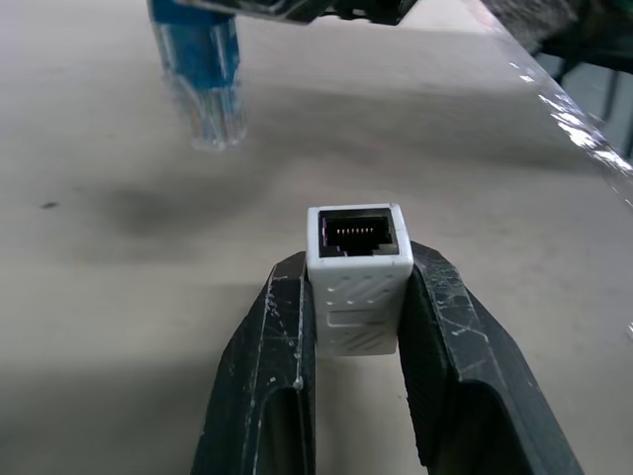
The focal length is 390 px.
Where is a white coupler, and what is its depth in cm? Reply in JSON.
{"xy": [357, 273], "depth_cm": 7.7}
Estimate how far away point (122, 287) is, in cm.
10.9
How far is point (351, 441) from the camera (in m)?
0.084
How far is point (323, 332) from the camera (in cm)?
8.8
